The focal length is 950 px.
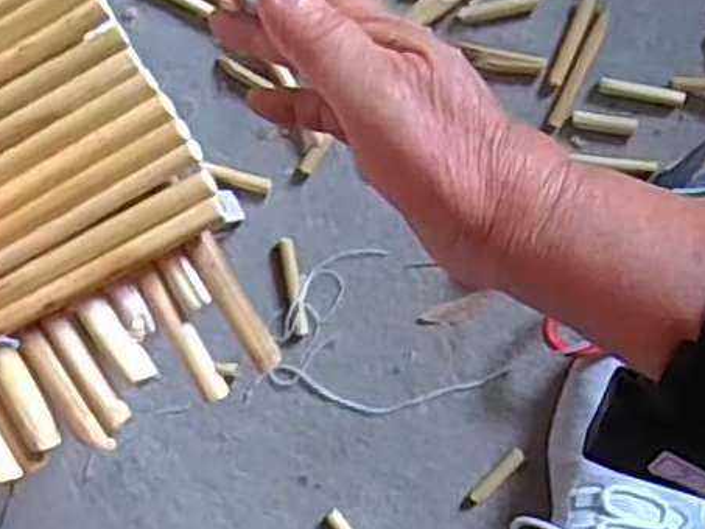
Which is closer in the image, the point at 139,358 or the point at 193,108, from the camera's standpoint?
the point at 139,358

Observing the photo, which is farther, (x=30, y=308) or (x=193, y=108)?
(x=193, y=108)

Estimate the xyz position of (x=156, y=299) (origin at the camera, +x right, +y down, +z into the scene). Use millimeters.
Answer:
(-64, 12, 323)

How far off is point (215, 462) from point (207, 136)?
0.20 metres

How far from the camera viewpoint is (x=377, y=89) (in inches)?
10.86

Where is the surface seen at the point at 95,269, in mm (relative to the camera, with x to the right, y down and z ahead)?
(-81, 2, 313)

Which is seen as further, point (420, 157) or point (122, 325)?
point (122, 325)

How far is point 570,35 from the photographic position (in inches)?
20.97

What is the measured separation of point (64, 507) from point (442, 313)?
26.3 cm

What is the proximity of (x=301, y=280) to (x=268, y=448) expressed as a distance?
0.11 metres

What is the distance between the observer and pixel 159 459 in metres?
0.59

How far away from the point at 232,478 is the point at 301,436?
51 millimetres

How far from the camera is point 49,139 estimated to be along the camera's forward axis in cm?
31.2

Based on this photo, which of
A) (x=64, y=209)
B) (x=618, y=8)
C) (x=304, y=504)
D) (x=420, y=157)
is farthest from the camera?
(x=304, y=504)

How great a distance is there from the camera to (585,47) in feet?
1.74

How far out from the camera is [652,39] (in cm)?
52.9

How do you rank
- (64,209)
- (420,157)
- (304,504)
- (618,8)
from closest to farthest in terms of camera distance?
(420,157), (64,209), (618,8), (304,504)

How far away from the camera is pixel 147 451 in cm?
59.0

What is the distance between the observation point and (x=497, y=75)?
54.2 cm

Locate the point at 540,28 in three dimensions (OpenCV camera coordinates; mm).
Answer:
(107, -133, 538)

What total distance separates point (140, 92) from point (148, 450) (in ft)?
1.09

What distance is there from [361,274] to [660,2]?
22.9 cm

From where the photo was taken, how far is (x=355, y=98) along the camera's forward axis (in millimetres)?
278
